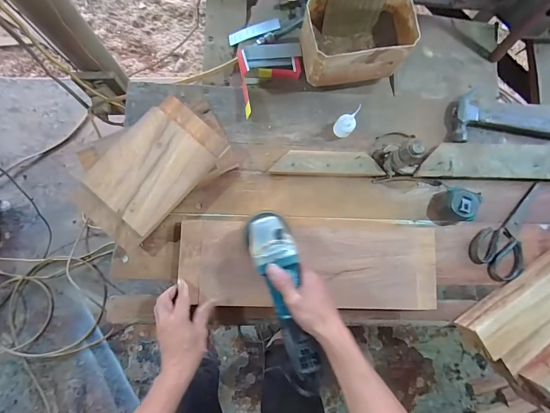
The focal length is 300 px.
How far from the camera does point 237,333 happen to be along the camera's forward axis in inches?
49.77

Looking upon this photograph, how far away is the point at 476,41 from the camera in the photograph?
70.5 cm

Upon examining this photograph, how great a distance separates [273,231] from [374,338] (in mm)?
1033

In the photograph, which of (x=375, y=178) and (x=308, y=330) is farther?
(x=375, y=178)

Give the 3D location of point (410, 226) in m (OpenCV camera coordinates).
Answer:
(0.268, 0.040, 0.600)

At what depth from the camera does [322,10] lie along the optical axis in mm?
574

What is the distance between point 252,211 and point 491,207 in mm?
493

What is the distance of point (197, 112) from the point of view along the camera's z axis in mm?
607

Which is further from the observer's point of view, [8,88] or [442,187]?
[8,88]

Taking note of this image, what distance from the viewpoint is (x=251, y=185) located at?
2.025 feet

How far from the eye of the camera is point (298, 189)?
580mm

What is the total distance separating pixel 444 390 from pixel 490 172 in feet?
3.544

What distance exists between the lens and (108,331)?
3.968ft

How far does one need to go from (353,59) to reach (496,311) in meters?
0.532

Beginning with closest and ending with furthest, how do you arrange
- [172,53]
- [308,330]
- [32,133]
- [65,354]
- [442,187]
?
[308,330] < [442,187] < [65,354] < [32,133] < [172,53]

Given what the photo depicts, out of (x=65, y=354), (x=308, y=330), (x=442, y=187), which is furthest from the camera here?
(x=65, y=354)

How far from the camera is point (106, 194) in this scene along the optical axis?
0.535 meters

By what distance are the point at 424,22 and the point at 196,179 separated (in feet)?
1.957

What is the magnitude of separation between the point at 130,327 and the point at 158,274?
2.699 ft

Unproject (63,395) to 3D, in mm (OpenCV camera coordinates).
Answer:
(-829, 741, 1189)

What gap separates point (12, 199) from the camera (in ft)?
4.239

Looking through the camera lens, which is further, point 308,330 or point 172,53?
point 172,53

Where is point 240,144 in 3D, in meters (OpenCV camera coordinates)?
(-0.069, -0.125, 0.608)
